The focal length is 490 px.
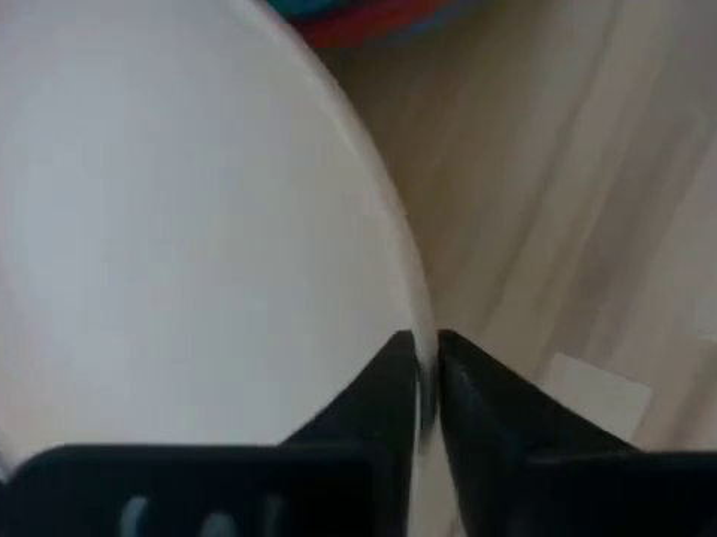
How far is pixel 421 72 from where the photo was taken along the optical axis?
187mm

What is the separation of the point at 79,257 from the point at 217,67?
8.0 centimetres

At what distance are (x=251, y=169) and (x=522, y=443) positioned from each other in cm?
9.4

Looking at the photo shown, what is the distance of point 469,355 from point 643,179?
12.5 centimetres

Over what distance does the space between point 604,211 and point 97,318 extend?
18.0cm

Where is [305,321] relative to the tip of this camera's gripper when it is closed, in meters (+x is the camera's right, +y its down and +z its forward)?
(-0.031, -0.006, 0.021)

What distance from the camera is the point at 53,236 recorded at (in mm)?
159

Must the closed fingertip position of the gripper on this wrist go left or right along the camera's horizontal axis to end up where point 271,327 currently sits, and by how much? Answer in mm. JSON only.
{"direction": "left", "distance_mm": 41}

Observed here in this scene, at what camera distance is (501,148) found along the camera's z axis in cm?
18.2

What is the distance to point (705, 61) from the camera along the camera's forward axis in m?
0.160

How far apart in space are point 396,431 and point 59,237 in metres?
0.142

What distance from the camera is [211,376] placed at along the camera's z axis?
0.150 meters

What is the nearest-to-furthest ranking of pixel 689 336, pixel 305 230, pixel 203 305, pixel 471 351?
pixel 471 351, pixel 305 230, pixel 203 305, pixel 689 336

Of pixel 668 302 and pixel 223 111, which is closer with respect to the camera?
pixel 223 111

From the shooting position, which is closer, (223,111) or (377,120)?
(223,111)

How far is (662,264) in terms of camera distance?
17.1 centimetres

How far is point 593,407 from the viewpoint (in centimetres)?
18.2

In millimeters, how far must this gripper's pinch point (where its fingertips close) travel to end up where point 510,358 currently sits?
93

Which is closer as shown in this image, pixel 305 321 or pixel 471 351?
pixel 471 351

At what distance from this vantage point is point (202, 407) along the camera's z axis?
6.02 inches

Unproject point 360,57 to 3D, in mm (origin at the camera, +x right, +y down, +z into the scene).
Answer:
(1, -84, 193)

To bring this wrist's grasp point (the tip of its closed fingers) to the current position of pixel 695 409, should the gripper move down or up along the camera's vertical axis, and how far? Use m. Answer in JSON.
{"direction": "down", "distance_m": 0.033}

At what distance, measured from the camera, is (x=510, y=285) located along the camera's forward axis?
0.612 ft

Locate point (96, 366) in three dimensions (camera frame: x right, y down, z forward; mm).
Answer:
(-86, 32, 164)

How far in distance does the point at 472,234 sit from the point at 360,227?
87 millimetres

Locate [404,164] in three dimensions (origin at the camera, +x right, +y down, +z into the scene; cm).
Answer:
(1.8, -4.1, 19.3)

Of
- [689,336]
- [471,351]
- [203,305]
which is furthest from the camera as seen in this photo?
[689,336]
